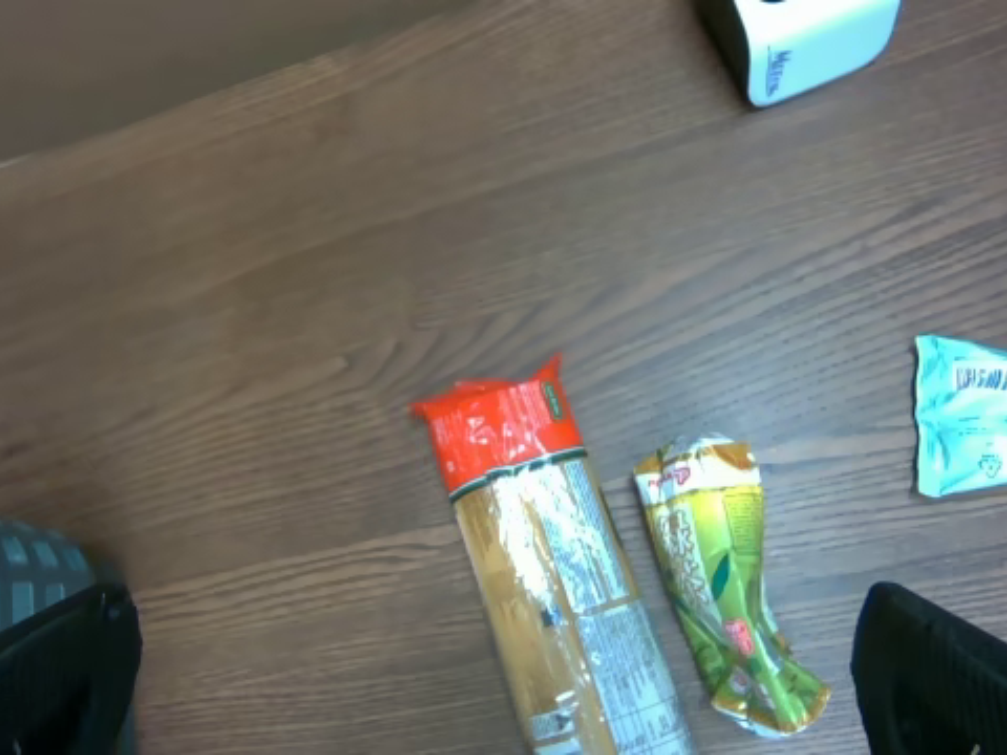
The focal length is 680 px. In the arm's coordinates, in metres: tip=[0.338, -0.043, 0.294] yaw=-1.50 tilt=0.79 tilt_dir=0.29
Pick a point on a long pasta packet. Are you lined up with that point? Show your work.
Long pasta packet: at (582, 659)
Going straight down, the gripper lands at: (594, 604)
Gap right in the image ≈ -0.007 m
Gap up in the image ≈ -0.026 m
Image right, in the arm's axes = (cos(yaw), sin(yaw)) = (cos(-1.50), sin(-1.50)) = (0.071, -0.997)
Image up, in the arm's axes = (-sin(yaw), cos(yaw)) = (0.997, 0.071)
Move = gap right · image right + gap up · image up = -0.007 · (0.071, -0.997) + (-0.026) · (0.997, 0.071) = (-0.026, 0.005) m
New position = tip + move = (0.338, -0.043) + (-0.026, 0.005) = (0.312, -0.038) m
Distance to move = √((-0.026)² + 0.005²) = 0.026 m
Lined up (within 0.02 m)? 0.026 ≥ 0.02, so no
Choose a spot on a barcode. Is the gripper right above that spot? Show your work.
Barcode: at (989, 378)
Going straight down, the gripper lands at: (594, 604)
Gap right in the image ≈ 0.213 m
Gap up in the image ≈ 0.117 m
Image right, in the arm's axes = (cos(yaw), sin(yaw)) = (cos(-1.50), sin(-1.50)) = (0.071, -0.997)
Image up, in the arm's axes = (-sin(yaw), cos(yaw)) = (0.997, 0.071)
Move = gap right · image right + gap up · image up = 0.213 · (0.071, -0.997) + 0.117 · (0.997, 0.071) = (0.132, -0.204) m
New position = tip + move = (0.338, -0.043) + (0.132, -0.204) = (0.470, -0.247) m
Distance to move = √(0.132² + (-0.204)²) = 0.243 m
Lined up (within 0.02 m)? 0.243 ≥ 0.02, so no
